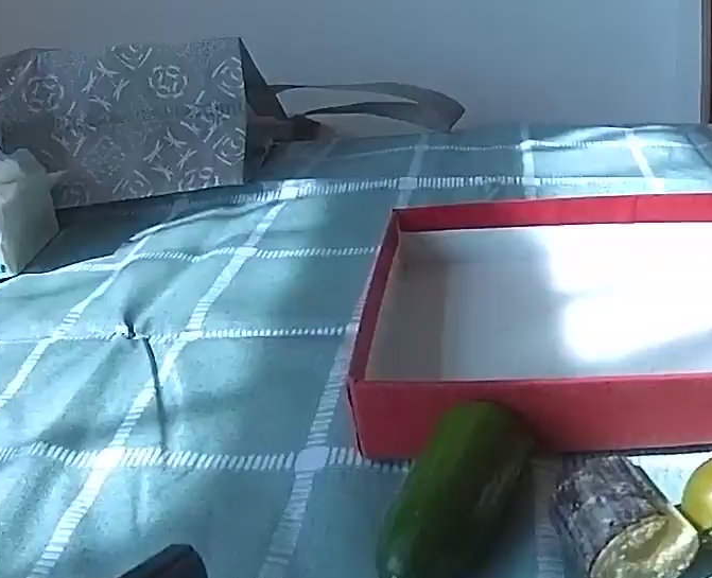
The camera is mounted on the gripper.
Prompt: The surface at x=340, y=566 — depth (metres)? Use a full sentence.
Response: The surface at x=340, y=566 has a depth from the camera of 0.244 metres.

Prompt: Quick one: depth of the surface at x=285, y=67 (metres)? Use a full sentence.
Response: Relative to the camera, the surface at x=285, y=67 sits at a depth of 0.872 metres.

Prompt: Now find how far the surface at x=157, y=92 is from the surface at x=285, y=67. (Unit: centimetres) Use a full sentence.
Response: A straight line from the surface at x=285, y=67 to the surface at x=157, y=92 would be 29.5 centimetres long.

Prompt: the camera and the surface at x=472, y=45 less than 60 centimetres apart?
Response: No.

